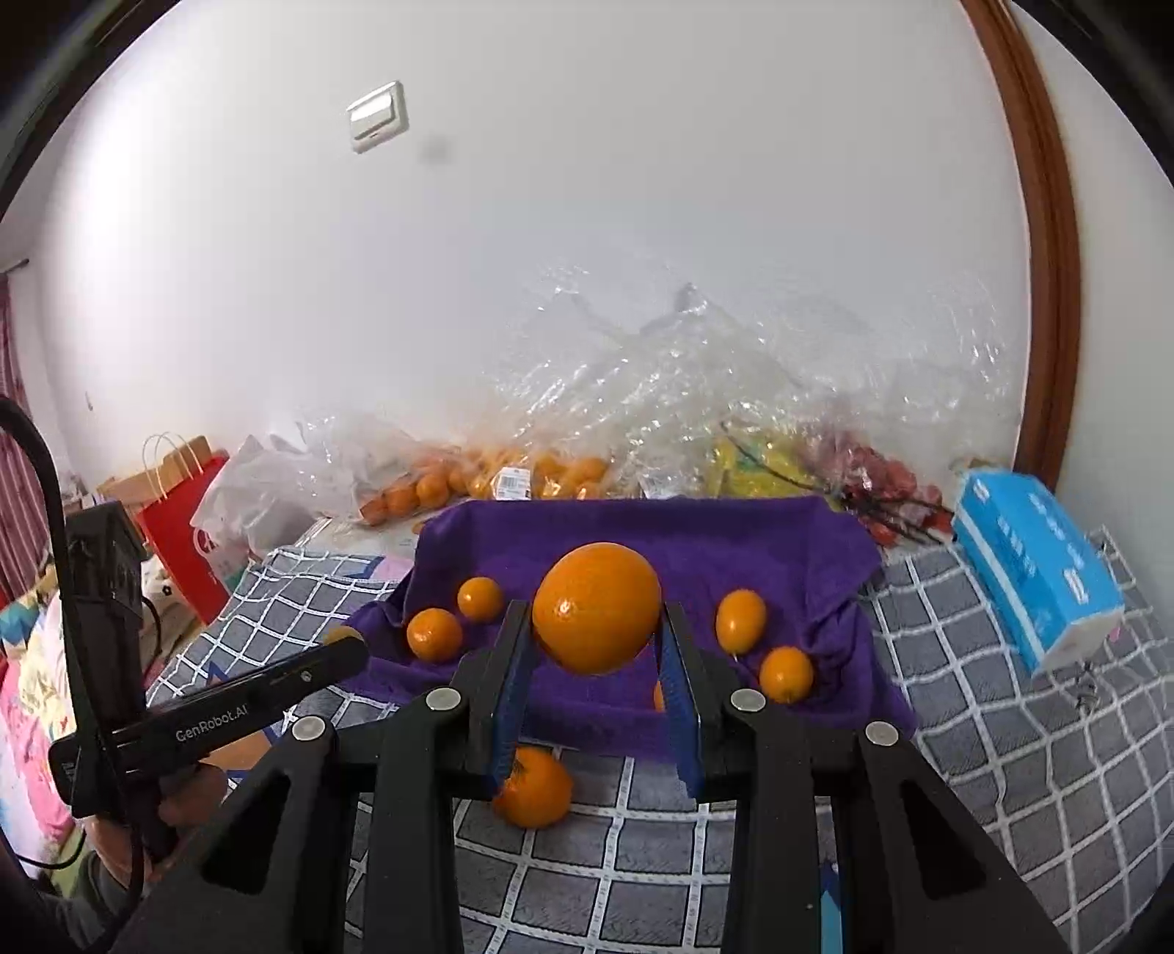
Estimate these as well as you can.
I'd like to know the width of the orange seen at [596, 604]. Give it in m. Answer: 0.035 metres wide.
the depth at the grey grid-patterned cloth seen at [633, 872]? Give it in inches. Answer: 6.3 inches.
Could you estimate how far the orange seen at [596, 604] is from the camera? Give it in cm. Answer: That's 10.7 centimetres.
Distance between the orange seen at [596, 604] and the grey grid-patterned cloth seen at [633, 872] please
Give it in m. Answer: 0.161 metres
